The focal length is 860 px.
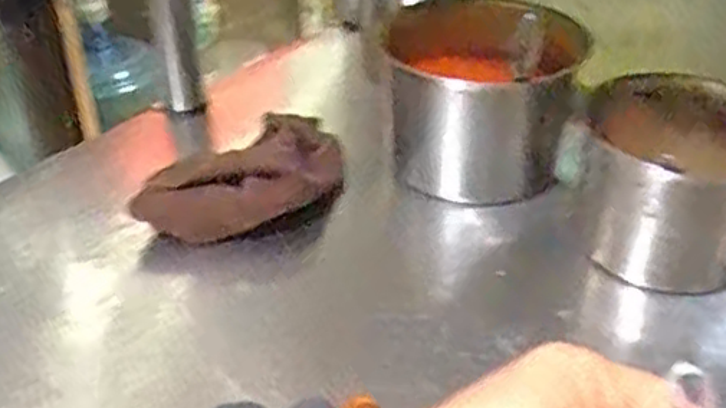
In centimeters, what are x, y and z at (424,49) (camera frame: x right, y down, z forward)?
(5.3, -13.3, 73.0)

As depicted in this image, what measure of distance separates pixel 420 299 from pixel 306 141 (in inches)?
6.64

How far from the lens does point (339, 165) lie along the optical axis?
65.4 cm

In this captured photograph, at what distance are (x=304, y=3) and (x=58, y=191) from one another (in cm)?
160.0

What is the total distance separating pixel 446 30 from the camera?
2.389 ft

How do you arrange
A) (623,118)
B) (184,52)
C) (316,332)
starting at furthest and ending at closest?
(184,52)
(316,332)
(623,118)

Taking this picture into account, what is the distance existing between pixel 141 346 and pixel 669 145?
38.7 centimetres

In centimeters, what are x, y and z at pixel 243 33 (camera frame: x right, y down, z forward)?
(-31.7, -45.3, 228.2)

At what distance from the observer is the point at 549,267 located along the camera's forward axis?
0.660 m

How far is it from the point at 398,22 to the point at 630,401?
47.5 centimetres

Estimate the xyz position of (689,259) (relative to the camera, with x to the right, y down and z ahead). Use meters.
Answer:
(0.213, 0.036, 0.551)

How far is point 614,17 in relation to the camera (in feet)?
2.563

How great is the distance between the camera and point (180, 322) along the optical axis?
0.589 metres

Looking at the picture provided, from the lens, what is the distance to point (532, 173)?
642mm

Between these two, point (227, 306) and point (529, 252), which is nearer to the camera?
point (227, 306)

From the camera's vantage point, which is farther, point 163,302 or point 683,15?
point 683,15

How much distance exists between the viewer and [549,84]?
23.30 inches

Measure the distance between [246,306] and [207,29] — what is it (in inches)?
65.55

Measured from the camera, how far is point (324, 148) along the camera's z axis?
66.4cm

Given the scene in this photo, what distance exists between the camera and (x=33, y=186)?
72.3cm

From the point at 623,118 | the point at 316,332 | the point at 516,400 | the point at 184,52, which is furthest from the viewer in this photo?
the point at 184,52

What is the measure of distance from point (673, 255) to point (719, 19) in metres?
0.351

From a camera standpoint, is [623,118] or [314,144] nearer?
[623,118]
